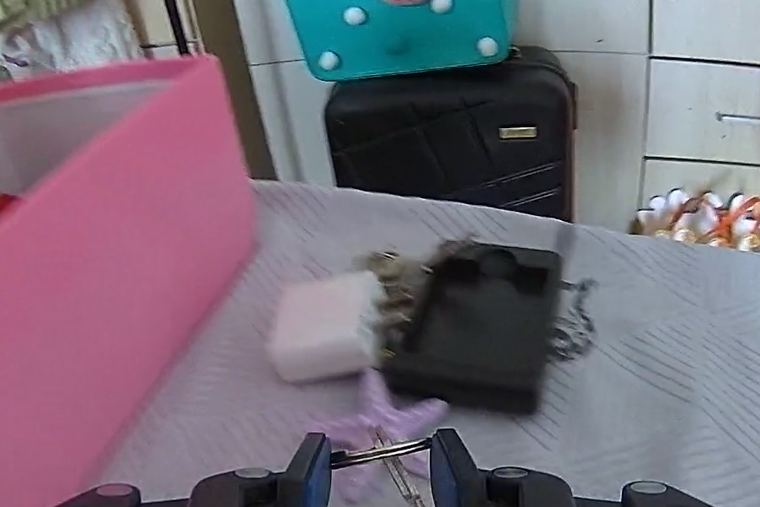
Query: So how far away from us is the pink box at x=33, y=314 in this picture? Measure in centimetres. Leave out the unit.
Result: 20.0
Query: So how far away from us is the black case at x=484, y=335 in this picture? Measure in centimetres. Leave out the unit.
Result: 26.1
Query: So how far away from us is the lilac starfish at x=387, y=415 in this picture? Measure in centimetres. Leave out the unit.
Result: 24.0
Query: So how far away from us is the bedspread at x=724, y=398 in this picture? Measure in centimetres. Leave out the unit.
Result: 22.7
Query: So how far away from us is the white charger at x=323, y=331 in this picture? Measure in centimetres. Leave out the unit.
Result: 25.7
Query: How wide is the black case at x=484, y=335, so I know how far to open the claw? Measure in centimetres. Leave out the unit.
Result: 6.0
